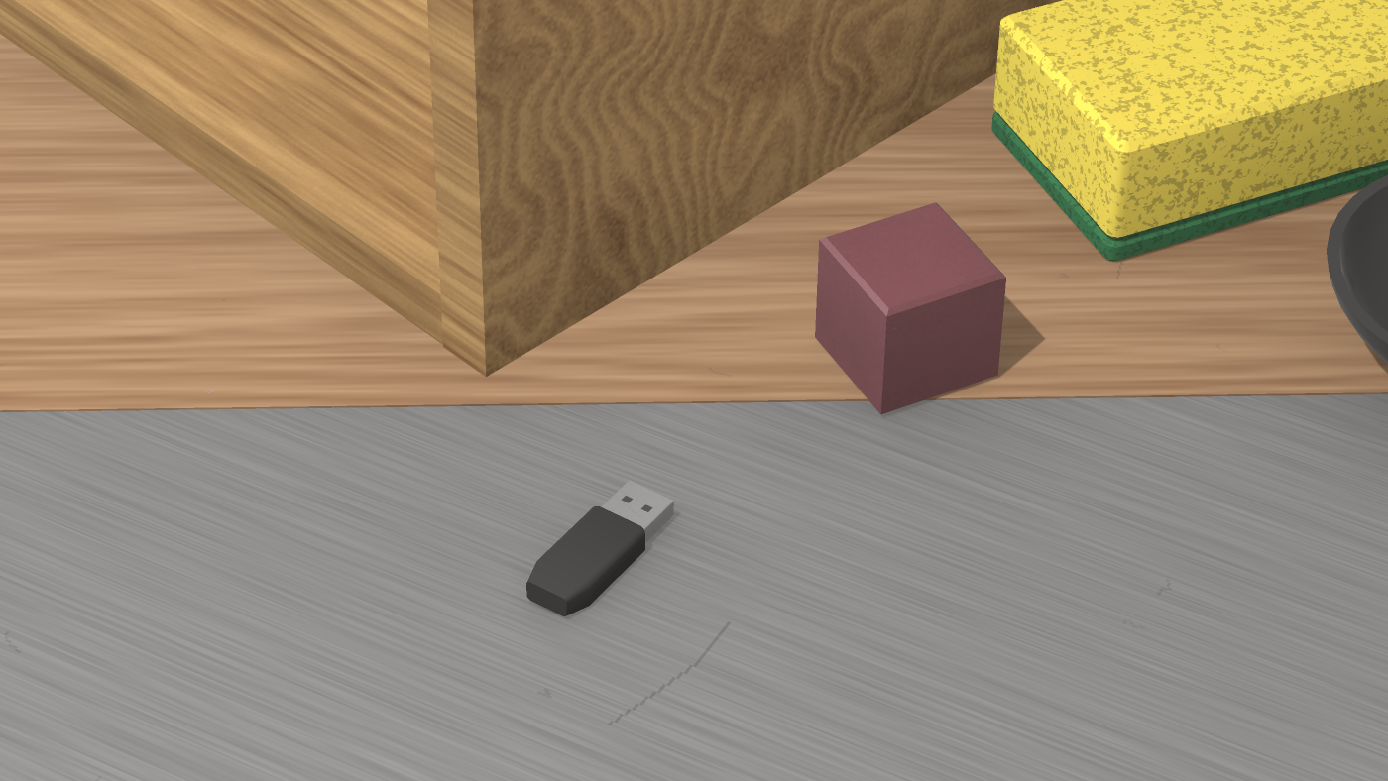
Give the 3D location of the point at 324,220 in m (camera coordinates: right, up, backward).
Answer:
(-0.087, 0.040, -0.836)

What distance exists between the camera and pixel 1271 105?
0.839 m

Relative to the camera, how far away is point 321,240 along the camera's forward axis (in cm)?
84.1

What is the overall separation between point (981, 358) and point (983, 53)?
0.119 meters

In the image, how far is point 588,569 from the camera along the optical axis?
2.477 ft

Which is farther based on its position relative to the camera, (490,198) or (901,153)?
(901,153)

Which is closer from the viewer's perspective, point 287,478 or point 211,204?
point 287,478

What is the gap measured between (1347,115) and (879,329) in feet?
0.461

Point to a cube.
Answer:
[909,307]

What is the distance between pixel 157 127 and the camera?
0.875m

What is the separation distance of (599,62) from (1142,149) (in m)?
0.132

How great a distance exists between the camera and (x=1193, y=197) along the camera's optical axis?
2.771 ft

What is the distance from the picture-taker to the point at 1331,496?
78.6 cm

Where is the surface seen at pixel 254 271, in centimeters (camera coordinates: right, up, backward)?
(-10.4, 2.8, -84.2)

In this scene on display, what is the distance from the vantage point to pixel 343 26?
893 millimetres

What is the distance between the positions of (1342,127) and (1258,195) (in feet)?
0.085

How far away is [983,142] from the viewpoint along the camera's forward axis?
0.884 metres
